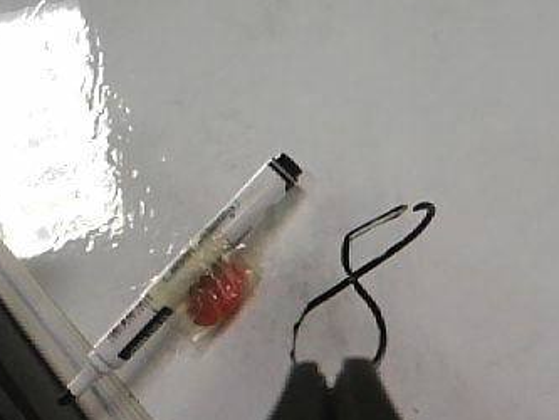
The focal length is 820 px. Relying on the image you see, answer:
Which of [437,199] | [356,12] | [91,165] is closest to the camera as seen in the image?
[437,199]

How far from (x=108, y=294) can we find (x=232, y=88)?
0.13 m

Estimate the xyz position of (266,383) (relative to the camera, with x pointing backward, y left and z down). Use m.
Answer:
(-0.326, 0.005, 0.068)

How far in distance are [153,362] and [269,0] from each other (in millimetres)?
209

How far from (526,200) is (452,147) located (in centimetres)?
4.3

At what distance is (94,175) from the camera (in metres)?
0.49

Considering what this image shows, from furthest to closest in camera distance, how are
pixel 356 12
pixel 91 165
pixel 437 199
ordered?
pixel 91 165, pixel 356 12, pixel 437 199

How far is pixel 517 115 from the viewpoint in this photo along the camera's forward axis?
319 millimetres

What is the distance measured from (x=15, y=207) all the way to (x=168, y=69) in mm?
136

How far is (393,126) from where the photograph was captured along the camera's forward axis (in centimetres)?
35.2

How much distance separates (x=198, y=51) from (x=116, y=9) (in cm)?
12.4

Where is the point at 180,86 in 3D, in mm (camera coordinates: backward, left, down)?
(-476, 57, -71)

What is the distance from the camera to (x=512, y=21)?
1.118 feet

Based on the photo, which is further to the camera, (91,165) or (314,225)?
(91,165)

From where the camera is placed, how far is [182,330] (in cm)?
37.3

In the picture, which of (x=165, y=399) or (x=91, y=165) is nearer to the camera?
(x=165, y=399)

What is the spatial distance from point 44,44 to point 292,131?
310 mm

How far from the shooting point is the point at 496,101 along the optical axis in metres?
0.33

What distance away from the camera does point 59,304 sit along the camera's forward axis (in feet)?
1.46

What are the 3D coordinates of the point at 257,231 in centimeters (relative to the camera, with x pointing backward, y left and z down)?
(-37.5, 1.0, 1.0)

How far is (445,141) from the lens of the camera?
0.33 metres

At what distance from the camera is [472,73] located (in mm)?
342

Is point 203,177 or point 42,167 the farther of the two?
point 42,167
